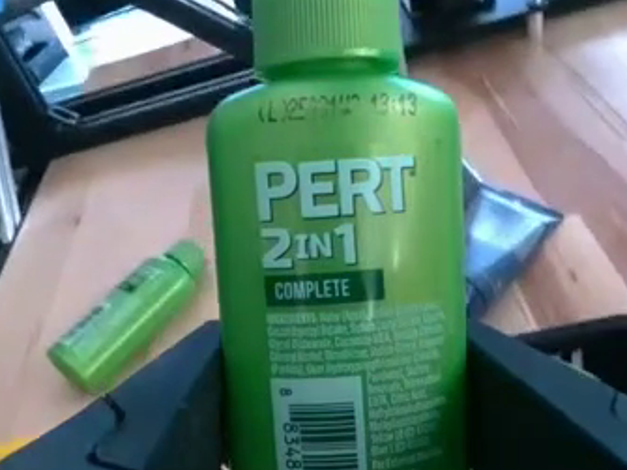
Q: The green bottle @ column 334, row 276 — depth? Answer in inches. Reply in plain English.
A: Relative to the camera, the green bottle @ column 334, row 276 sits at a depth of 3.1 in.
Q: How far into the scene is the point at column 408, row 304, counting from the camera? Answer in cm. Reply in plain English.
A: The point at column 408, row 304 is at a depth of 8.1 cm.
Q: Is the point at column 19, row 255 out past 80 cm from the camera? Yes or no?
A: no
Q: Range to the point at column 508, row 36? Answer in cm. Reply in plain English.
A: Looking through the camera, the point at column 508, row 36 is about 47.1 cm away.
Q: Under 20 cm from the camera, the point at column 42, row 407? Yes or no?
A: no
